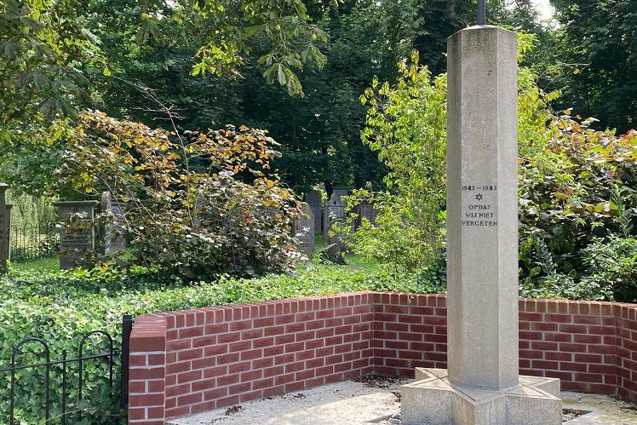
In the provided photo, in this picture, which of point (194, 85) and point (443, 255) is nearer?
point (443, 255)

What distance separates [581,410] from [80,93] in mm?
5802

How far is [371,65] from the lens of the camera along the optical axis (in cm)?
2519

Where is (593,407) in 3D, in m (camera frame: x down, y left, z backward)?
(1.62, -2.29, -6.01)

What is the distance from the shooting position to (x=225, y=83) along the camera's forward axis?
2297 cm

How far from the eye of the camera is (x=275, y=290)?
22.3ft

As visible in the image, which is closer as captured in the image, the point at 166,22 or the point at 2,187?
the point at 2,187

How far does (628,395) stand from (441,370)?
1.68m

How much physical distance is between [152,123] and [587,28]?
629 inches

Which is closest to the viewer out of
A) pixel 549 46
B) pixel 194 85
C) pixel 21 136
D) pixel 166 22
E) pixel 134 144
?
pixel 134 144

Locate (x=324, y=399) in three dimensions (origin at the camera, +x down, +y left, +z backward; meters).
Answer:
(1.58, -0.05, -6.07)

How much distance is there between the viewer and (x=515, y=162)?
214 inches

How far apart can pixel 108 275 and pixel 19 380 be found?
4.18 metres

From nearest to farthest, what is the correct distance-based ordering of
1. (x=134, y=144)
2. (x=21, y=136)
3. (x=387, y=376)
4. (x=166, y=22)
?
(x=387, y=376) < (x=134, y=144) < (x=21, y=136) < (x=166, y=22)

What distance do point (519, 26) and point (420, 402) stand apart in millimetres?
23352

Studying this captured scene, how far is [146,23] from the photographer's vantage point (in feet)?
26.5

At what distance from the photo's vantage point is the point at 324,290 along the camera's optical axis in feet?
23.0

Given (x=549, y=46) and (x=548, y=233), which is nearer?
(x=548, y=233)

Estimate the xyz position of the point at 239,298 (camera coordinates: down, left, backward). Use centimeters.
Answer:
(77, 71, -640)

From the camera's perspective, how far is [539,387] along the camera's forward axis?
5414mm

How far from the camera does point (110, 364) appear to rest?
16.6ft

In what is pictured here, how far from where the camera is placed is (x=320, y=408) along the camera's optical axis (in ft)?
19.0

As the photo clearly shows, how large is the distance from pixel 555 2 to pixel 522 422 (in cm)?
2313
